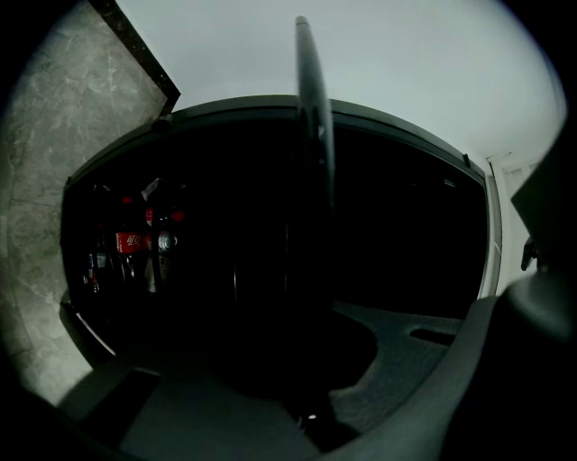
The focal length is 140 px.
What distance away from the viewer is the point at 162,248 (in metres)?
0.256

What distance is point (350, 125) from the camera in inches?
3.74

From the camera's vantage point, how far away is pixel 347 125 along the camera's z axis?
0.311ft

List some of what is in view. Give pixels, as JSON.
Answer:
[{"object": "shelf", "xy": [397, 216]}]

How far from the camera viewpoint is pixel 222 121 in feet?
0.295

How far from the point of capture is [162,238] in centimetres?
25.4

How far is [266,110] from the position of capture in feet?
0.298

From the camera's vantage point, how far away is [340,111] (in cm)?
9.4

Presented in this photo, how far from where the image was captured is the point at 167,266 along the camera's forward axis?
1.004 ft
